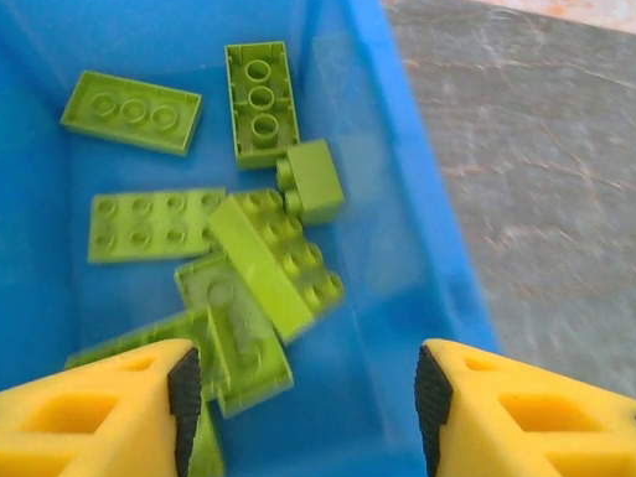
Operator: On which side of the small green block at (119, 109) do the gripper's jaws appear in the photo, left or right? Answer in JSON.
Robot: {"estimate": "right"}
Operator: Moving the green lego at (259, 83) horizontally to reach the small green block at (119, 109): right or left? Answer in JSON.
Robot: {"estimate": "left"}
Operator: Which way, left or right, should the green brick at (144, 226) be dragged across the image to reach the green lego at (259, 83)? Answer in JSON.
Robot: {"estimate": "right"}
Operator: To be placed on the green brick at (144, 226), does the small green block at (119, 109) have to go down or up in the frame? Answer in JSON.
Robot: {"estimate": "down"}
